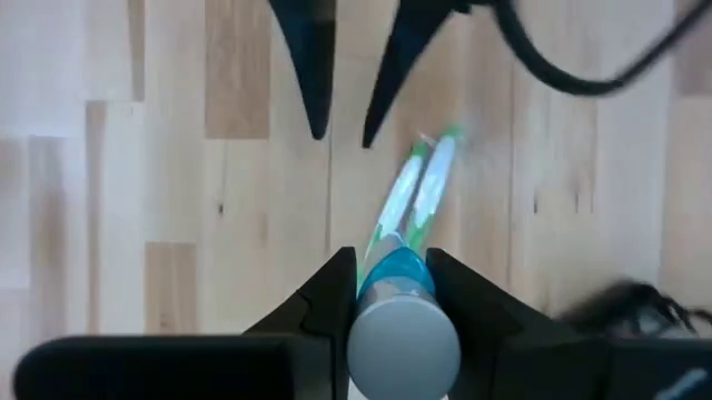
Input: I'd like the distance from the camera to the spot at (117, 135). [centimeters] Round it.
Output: 26 cm
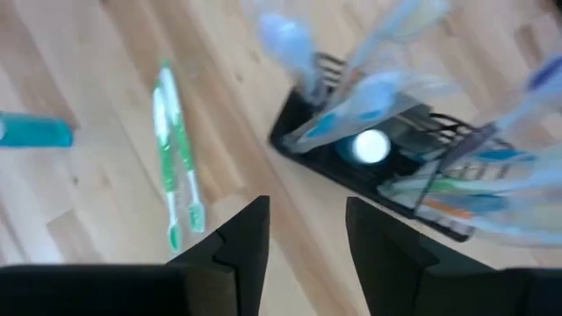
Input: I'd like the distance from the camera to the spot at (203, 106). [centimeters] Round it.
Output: 31 cm
